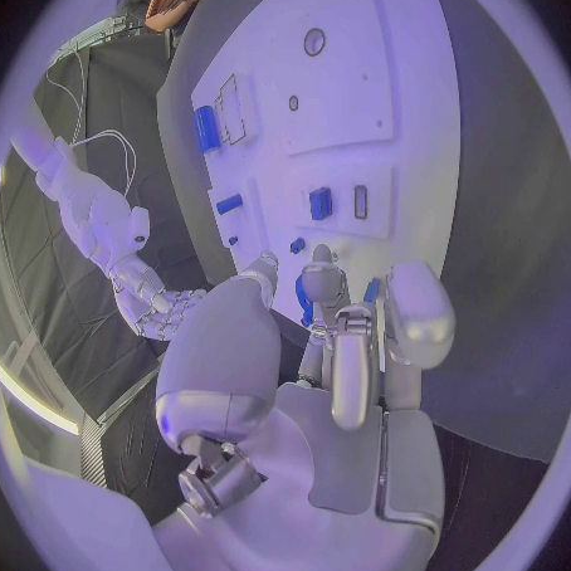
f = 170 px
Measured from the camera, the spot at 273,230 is two hundred forty-eight millimetres away.
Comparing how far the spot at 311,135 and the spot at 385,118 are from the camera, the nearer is the spot at 385,118.
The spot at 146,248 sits eight hundred ninety-one millimetres from the camera.
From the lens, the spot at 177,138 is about three hundred fifty-six millimetres away.
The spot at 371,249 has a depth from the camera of one hundred fifty-two millimetres.
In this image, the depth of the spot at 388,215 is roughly one hundred twenty-one millimetres.
